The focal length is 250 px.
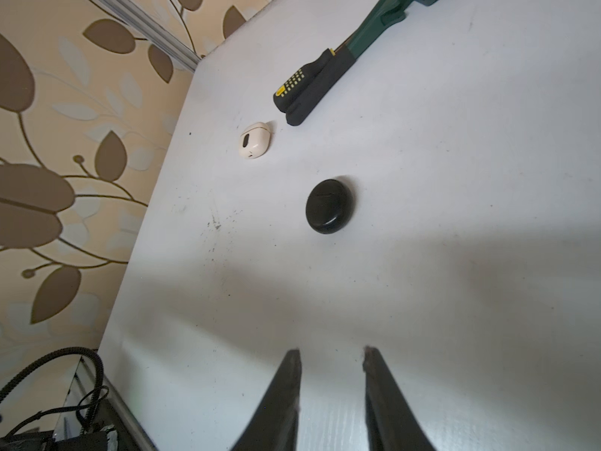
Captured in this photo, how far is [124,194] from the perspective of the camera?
673 mm

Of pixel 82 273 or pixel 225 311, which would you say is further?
pixel 82 273

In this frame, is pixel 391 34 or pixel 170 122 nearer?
pixel 391 34

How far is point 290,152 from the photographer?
1.048 ft

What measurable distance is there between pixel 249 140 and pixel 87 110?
504 mm

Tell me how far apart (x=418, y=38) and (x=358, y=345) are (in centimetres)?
27.0

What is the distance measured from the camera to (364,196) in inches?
8.85

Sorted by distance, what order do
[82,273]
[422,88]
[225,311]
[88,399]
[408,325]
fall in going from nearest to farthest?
[408,325]
[422,88]
[225,311]
[88,399]
[82,273]

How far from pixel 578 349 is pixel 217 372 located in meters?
0.311

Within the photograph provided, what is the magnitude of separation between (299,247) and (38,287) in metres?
0.612

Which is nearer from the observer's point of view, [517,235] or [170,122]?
[517,235]

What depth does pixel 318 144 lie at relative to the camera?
11.31 inches

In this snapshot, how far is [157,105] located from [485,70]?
0.770 meters

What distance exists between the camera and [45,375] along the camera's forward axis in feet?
1.956

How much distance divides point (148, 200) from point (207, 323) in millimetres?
491

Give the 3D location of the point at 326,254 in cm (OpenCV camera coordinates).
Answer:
(2.7, 2.5, 23.7)

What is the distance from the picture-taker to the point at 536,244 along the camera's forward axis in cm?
13.2

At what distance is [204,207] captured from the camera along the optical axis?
438mm

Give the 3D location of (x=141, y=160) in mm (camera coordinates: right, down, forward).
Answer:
(-396, -156, 695)

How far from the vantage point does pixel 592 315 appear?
0.110 meters

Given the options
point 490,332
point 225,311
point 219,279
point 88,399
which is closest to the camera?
point 490,332

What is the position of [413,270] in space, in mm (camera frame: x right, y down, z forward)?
(84, 31, 177)

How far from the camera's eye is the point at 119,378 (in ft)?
1.550
